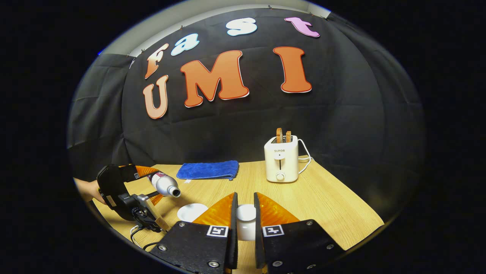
the toaster measured width: 113 millimetres
depth order the bottle vs the toaster - farther: the toaster
